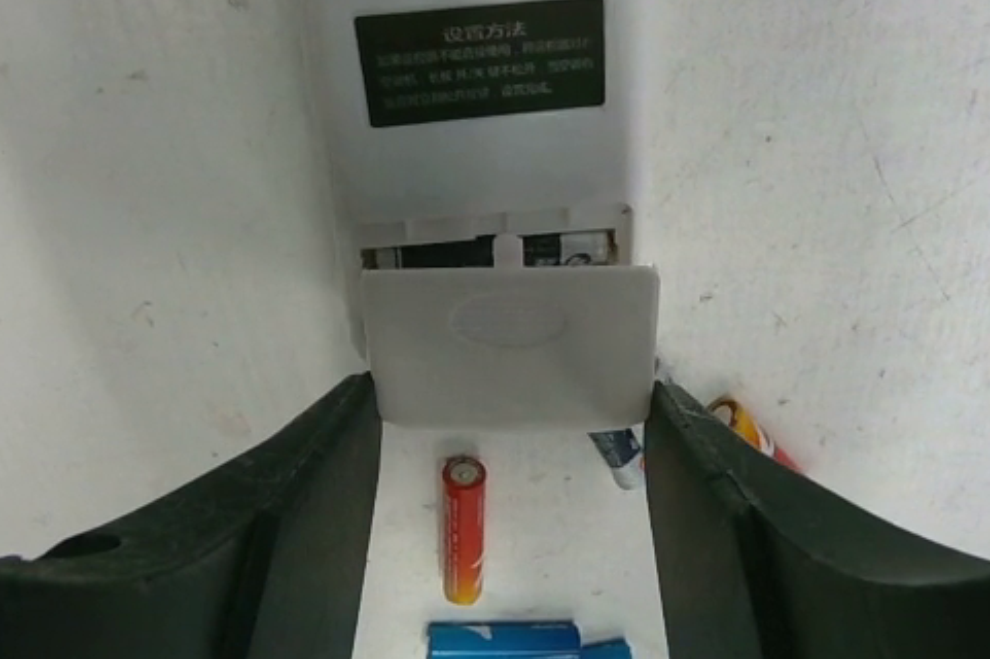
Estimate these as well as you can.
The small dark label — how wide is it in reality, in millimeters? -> About 17 mm, judging by the image.
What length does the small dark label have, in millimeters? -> close to 36 mm
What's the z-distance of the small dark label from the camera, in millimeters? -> Approximately 122 mm.
